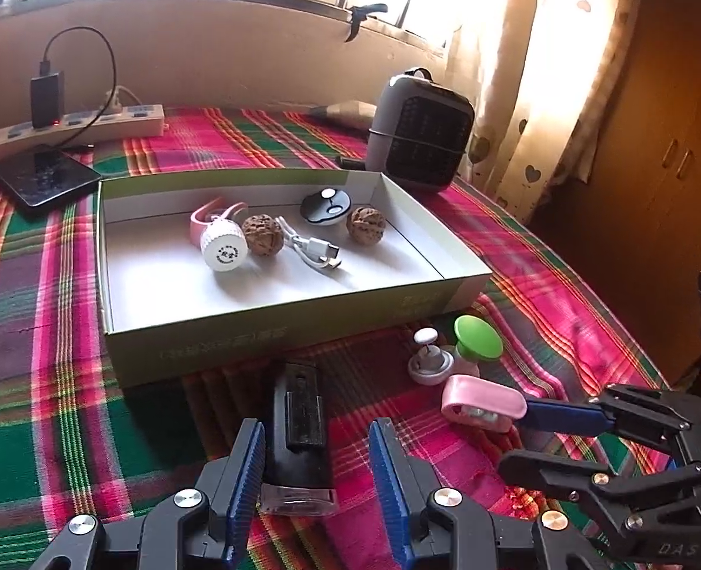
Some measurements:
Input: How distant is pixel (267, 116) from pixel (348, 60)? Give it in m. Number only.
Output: 0.214
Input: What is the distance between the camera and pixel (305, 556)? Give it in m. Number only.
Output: 0.106
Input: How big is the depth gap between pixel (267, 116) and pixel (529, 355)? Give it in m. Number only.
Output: 0.277
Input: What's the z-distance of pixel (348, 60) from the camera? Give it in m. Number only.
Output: 0.596
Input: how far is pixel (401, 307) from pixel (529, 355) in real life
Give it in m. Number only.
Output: 0.123
